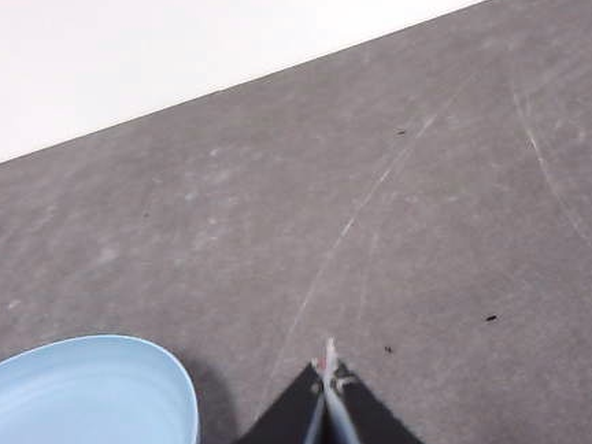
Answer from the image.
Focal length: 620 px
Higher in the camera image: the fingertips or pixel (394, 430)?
the fingertips

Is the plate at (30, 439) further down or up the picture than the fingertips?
down

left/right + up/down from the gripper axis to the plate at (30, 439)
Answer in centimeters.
left 15.3 centimeters, down 13.2 centimeters

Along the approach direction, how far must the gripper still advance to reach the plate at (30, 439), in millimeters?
around 151 millimeters

